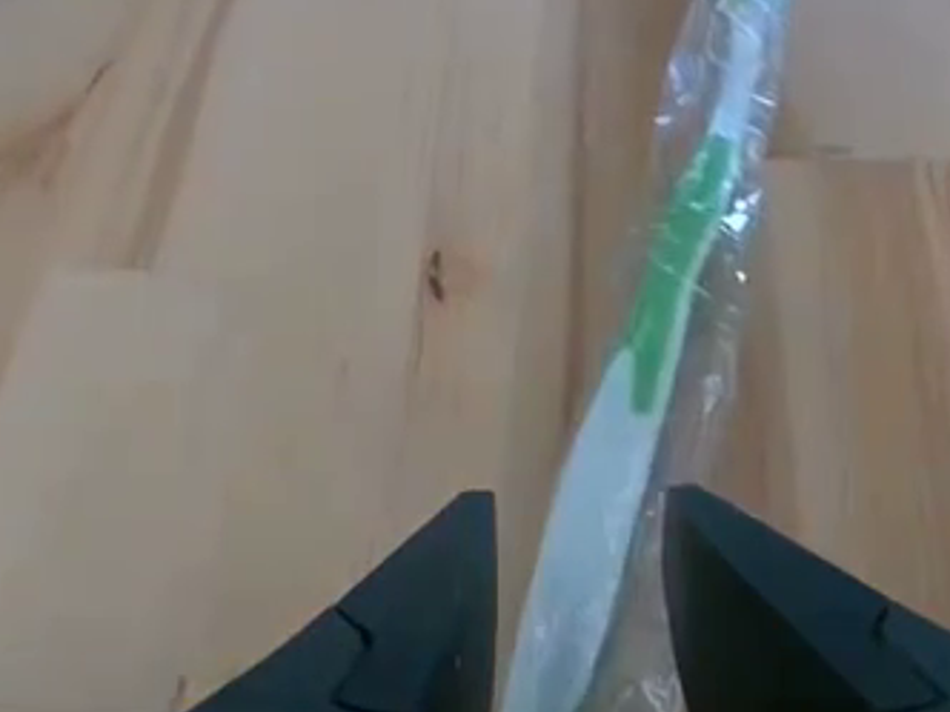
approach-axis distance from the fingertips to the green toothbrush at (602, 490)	3cm
